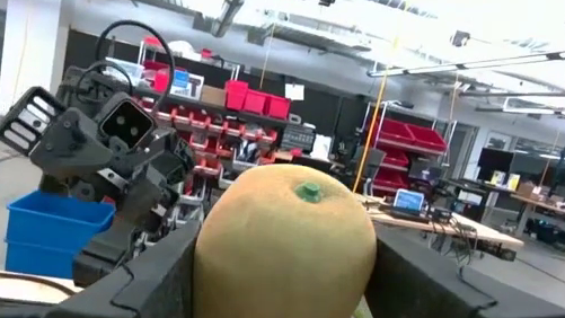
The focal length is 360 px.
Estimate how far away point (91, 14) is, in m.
5.078
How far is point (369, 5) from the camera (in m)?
4.362
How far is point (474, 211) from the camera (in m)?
4.795
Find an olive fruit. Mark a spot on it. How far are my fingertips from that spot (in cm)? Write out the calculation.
Where the fingertips would meet: pixel (276, 232), depth ≈ 10.9 cm
Olive fruit: pixel (284, 263), depth ≈ 8.0 cm
Forward = object depth - fingertip depth = 8.0 - 10.9 = -2.9 cm
Right of the fingertips ≈ -0.1 cm
Down from the fingertips ≈ 0.2 cm
Straight-line distance = sqrt(forward^2 + right^2 + down^2) = sqrt((-2.9)^2 + (-0.1)^2 + 0.2^2) = 2.9 cm
